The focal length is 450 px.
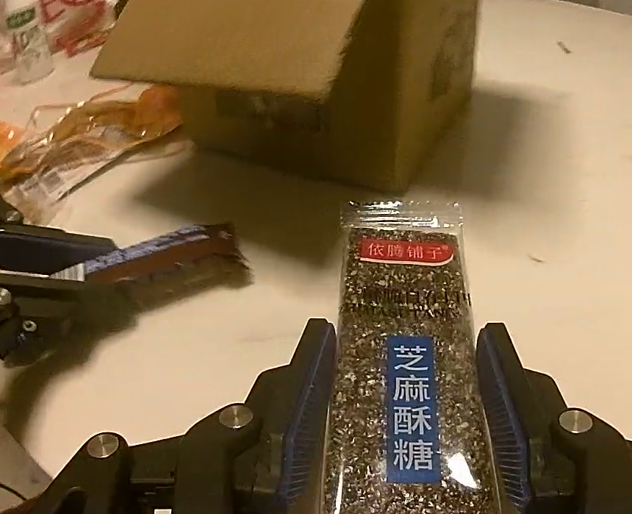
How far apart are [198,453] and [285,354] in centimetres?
7.4

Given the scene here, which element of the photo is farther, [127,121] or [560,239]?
[127,121]

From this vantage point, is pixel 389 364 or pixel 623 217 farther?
pixel 623 217

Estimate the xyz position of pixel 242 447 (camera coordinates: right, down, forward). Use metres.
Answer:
(-0.015, 0.035, 0.078)

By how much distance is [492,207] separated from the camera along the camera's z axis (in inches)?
7.57

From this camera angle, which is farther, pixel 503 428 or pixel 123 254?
pixel 123 254

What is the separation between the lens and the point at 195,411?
0.13 meters

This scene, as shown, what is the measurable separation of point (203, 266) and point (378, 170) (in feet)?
0.28

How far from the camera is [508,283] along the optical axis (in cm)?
15.9

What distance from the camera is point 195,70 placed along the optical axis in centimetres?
14.5

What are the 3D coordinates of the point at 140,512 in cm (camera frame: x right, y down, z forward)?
(-3.6, 4.9, 7.3)

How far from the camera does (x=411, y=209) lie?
0.522 feet

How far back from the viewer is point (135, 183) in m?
0.24

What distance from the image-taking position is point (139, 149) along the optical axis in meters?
0.27

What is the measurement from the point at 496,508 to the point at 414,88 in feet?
0.53

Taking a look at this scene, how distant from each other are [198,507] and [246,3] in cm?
15.1

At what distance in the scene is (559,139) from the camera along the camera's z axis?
0.770 ft

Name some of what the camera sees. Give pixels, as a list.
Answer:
- clear sesame pack (407, 381)
